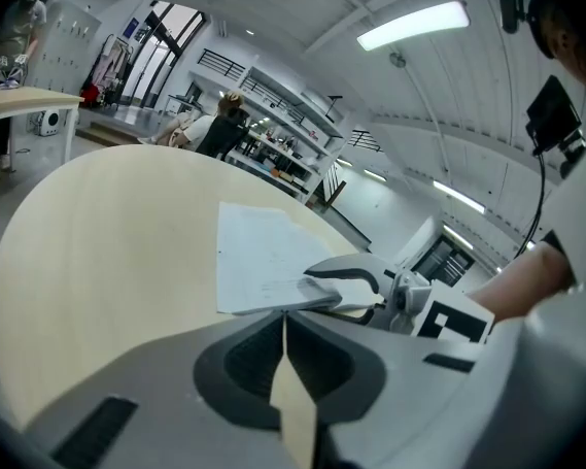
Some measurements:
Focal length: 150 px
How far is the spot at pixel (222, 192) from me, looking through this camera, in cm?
Approx. 39.5 centimetres.
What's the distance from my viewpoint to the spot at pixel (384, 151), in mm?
Approx. 3295 millimetres.
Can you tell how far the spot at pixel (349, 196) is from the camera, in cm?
Approx. 624.0 centimetres.
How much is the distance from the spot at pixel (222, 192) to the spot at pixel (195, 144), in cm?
Approx. 137.3 centimetres.
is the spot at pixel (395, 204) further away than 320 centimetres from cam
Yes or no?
Yes.
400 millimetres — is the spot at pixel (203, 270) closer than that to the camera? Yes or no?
Yes.
